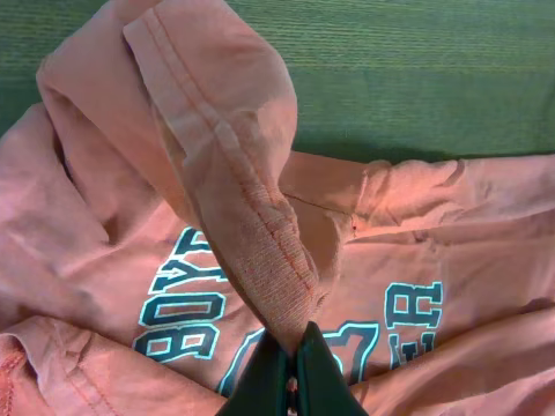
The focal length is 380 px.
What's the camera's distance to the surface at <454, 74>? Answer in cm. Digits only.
30.1
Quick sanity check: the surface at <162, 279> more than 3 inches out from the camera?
Yes
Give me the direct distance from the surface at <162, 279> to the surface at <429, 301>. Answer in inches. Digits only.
7.8
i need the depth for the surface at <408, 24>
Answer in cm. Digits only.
28.4
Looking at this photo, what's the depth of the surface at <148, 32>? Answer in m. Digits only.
0.130
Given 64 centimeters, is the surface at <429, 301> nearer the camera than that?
Yes
